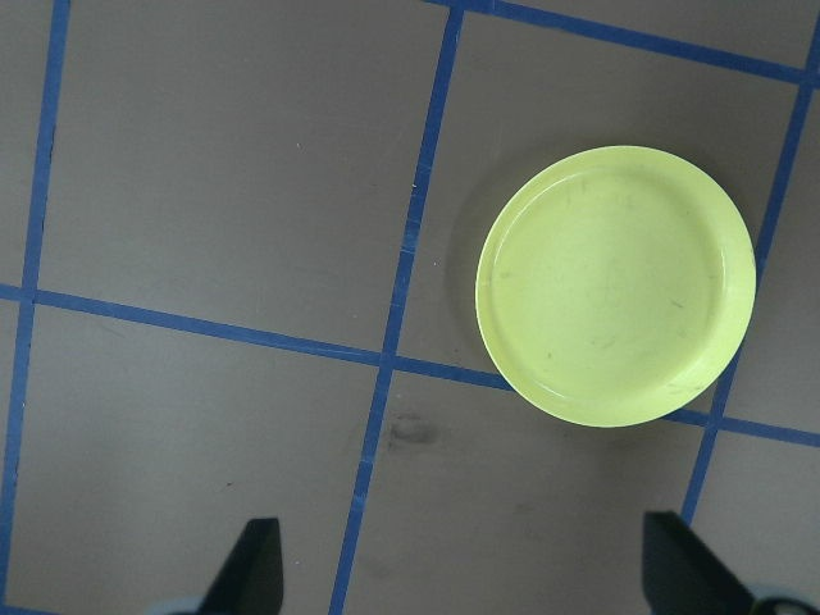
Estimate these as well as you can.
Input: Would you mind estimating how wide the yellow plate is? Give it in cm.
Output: 18.4 cm
